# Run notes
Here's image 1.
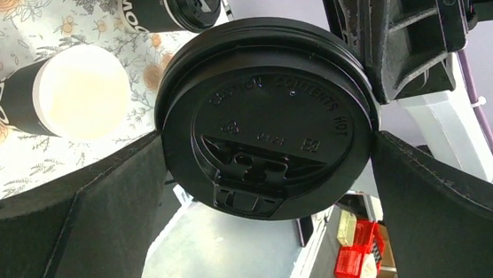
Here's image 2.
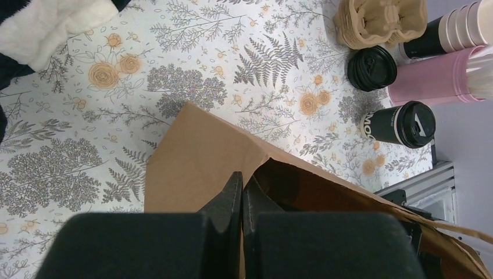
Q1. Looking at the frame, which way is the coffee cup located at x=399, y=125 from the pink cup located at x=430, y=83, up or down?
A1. down

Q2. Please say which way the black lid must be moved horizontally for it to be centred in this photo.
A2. left

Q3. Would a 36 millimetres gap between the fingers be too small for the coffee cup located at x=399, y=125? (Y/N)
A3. Y

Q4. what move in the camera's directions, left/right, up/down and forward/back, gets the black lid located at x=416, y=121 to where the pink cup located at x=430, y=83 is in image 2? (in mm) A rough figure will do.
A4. 62 millimetres right; 85 millimetres up; 48 millimetres forward

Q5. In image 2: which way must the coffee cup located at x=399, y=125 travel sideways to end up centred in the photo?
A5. left

